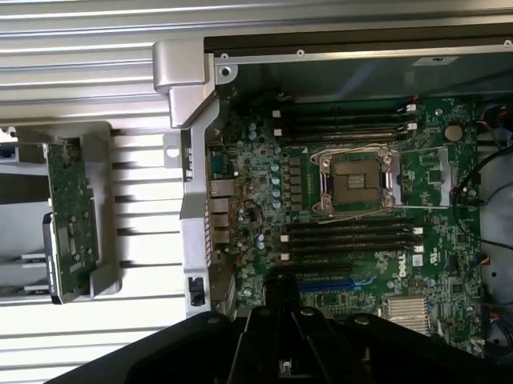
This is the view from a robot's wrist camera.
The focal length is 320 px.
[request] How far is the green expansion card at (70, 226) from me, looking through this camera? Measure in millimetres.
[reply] 314 millimetres, roughly.
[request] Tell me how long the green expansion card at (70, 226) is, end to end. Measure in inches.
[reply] 6.1 inches or so.
